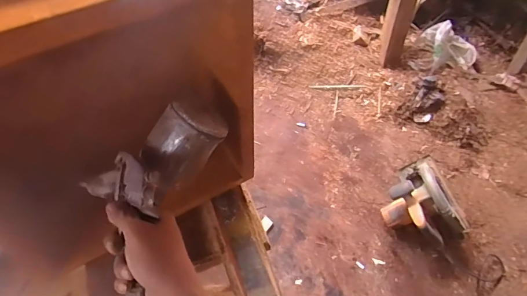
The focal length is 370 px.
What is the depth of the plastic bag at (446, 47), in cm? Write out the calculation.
Endpoints: (443, 21), (465, 70)
True size ≈ 23.9 cm
Apparent size = √((465 − 443)² + (70 − 21)²) = 54 px
Distance from the camera = focal length × true size / apparent size = 370 × 23.9 / 54 = 163.8 cm
